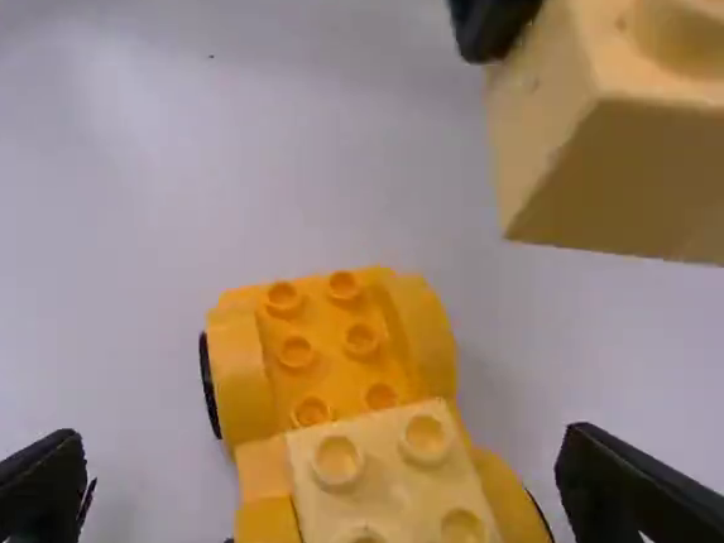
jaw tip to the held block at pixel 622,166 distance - 73 mm
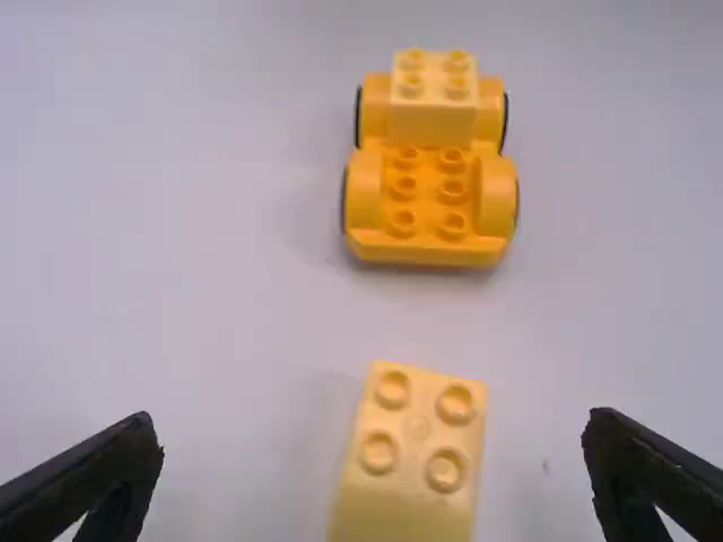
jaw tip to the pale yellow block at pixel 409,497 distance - 17 mm
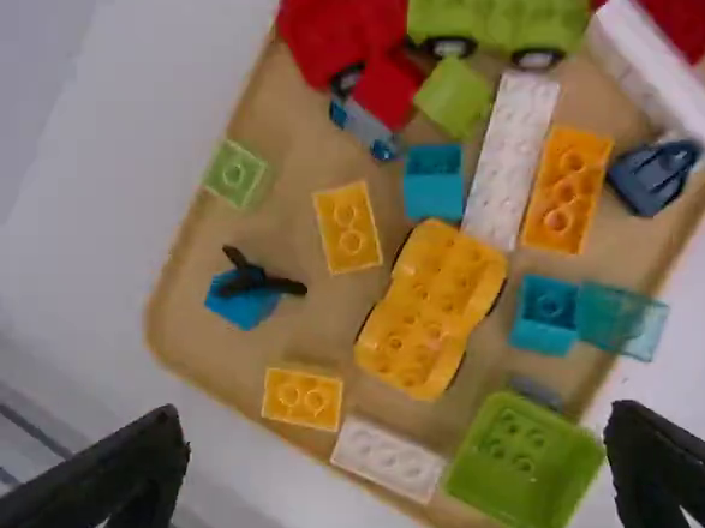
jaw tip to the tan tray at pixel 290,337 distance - 223 mm
